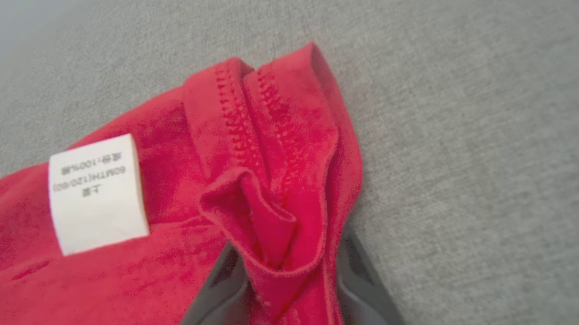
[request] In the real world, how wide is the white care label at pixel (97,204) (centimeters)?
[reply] 2.7cm wide.
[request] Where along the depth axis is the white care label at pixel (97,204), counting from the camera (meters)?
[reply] Depth: 0.101m.
